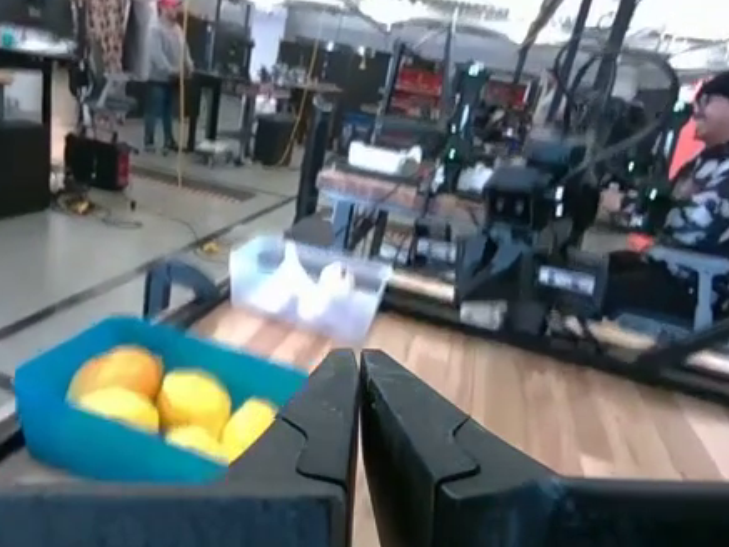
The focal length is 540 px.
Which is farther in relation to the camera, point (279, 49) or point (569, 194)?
point (279, 49)

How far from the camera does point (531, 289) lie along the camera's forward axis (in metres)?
0.507

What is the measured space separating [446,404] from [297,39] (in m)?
5.578

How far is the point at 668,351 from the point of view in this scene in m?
0.677

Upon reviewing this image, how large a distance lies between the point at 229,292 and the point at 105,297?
213.1cm

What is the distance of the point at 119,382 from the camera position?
38.4 cm

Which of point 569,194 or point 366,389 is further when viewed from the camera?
point 569,194

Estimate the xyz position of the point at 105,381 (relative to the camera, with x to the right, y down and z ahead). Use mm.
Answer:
(-192, 80, 381)

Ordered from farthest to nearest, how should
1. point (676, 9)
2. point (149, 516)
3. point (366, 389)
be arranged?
point (676, 9) > point (366, 389) > point (149, 516)

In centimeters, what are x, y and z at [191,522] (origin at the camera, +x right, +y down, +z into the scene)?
(-1.1, 1.6, 3.4)

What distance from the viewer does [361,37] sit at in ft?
16.736

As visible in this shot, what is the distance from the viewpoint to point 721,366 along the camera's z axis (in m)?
0.738

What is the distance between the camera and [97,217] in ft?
11.543

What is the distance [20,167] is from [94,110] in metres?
1.425

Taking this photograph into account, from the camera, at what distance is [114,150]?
4009 mm

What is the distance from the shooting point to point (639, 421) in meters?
0.596

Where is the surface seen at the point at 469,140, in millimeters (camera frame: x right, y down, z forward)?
(341, -438, 1835)

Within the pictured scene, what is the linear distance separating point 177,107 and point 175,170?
0.604 m

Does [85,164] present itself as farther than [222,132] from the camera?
No

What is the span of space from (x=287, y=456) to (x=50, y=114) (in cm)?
456.3

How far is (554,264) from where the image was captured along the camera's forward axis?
50.5 cm

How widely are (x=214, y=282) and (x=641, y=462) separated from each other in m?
0.476

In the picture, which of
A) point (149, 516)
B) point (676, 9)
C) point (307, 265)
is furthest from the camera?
point (676, 9)
